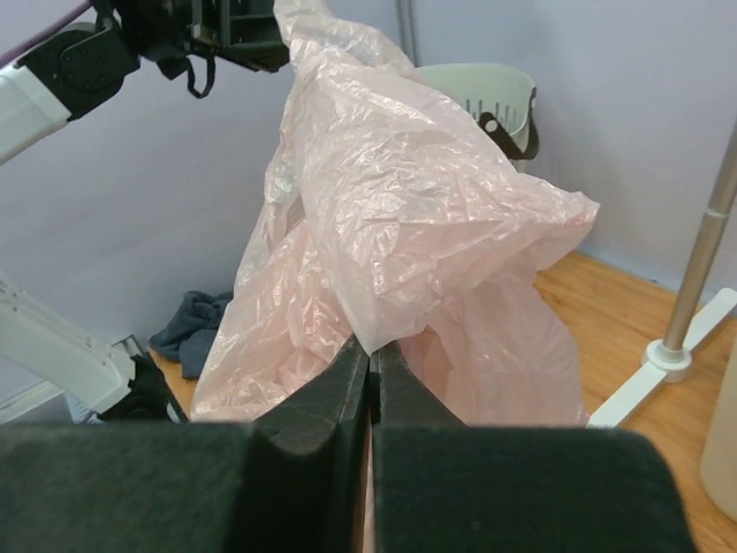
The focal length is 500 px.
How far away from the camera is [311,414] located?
0.273ft

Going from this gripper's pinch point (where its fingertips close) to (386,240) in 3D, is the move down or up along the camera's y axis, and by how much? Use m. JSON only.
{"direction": "up", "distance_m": 0.027}

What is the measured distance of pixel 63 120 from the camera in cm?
43.0

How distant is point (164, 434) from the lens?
34 mm

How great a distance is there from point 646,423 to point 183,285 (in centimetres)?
79.9

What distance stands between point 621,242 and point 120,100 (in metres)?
0.857

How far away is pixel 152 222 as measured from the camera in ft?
2.860

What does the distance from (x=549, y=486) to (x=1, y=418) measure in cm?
102.1

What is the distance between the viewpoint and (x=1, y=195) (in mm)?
732

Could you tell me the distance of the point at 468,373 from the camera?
5.74 inches

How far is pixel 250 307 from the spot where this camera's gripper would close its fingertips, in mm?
56

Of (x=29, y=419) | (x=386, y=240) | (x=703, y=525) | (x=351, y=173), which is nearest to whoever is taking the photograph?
(x=386, y=240)

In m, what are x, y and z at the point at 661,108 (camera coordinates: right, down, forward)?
(0.427, -0.244, 0.693)

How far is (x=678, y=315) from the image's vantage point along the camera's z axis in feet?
1.956

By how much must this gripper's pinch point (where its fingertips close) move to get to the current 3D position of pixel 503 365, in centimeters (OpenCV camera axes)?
(4.0, 0.9, 0.2)

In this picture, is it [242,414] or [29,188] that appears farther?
[29,188]

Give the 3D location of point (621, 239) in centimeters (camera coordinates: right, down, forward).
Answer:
(44.8, -6.6, 85.0)

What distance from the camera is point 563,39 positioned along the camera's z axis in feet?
2.517

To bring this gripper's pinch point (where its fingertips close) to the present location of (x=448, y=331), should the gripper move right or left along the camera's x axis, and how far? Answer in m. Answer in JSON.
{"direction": "right", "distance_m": 0.021}

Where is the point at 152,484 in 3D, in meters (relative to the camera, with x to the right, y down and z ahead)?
(-0.014, 0.013, 0.032)

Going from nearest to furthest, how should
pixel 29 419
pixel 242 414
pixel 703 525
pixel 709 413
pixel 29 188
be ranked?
pixel 242 414 < pixel 703 525 < pixel 709 413 < pixel 29 188 < pixel 29 419

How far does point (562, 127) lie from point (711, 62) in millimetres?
252

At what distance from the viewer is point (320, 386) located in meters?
0.097

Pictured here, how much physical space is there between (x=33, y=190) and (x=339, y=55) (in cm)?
74.4

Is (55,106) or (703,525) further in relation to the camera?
(703,525)

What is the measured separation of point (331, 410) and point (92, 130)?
2.718 ft

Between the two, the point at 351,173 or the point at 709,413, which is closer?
the point at 351,173
